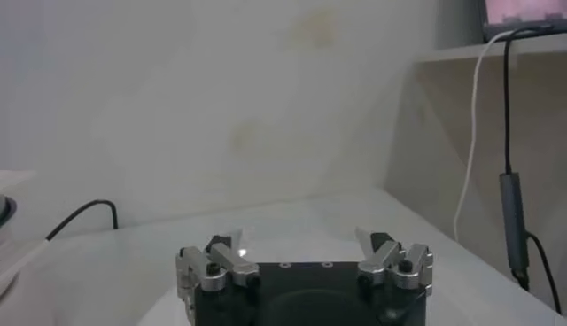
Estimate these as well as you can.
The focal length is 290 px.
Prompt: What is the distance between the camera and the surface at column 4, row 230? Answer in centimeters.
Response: Approximately 25.9 cm

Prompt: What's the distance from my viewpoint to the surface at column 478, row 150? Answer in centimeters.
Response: Approximately 67.0 cm

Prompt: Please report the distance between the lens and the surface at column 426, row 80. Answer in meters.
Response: Approximately 0.600 m

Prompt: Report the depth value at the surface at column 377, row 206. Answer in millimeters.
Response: Approximately 542 mm

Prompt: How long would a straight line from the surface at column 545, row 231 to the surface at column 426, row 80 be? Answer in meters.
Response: Approximately 0.541 m

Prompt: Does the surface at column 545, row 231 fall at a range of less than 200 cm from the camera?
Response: Yes

